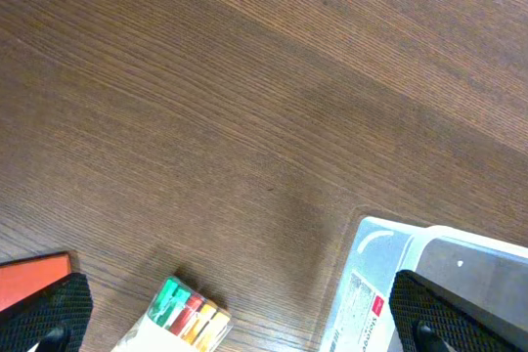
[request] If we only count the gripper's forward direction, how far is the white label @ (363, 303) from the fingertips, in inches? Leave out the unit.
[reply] 4.0
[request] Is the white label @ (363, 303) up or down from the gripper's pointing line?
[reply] down
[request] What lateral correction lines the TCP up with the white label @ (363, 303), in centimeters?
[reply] right by 9.2
